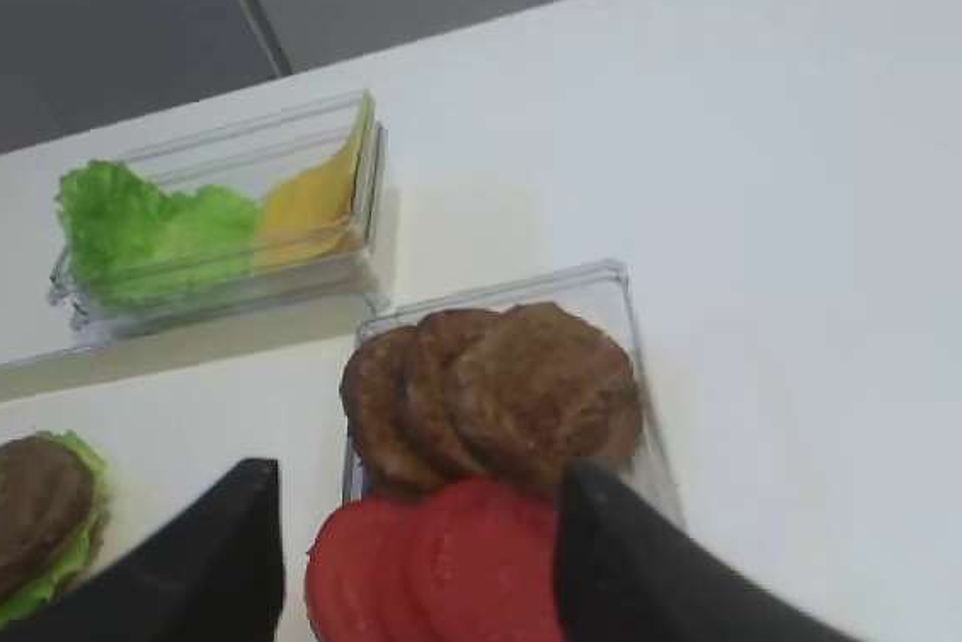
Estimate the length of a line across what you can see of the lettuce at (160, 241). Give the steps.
Physical size ≈ 11.3 cm
Opposite edges: (62, 222), (249, 260)
Size in pixels = √((249 - 62)² + (260 - 222)²) = 191 px
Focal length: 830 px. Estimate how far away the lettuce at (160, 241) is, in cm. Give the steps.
Distance = focal length · physical size / size in pixels = 830 · 11.3 / 191 = 49.1 cm
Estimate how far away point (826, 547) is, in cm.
32.5
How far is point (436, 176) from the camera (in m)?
0.571
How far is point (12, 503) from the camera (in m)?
0.416
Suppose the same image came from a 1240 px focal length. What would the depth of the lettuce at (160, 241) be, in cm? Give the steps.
Distance = focal length · physical size / size in pixels = 1240 · 11.3 / 191 = 73.4 cm
